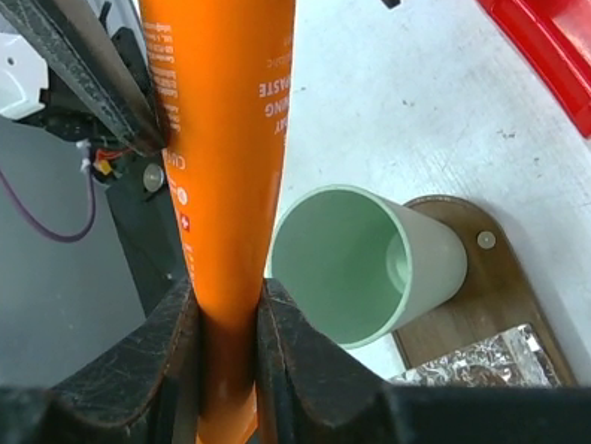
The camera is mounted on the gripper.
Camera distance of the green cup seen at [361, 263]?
41.0 centimeters
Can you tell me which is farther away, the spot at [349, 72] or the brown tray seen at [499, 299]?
The spot at [349, 72]
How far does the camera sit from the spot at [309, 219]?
34.7 centimeters
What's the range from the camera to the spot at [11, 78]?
48.5 centimeters
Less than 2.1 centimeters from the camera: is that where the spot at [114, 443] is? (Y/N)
N
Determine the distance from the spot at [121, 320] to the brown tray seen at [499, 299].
42.1 centimeters
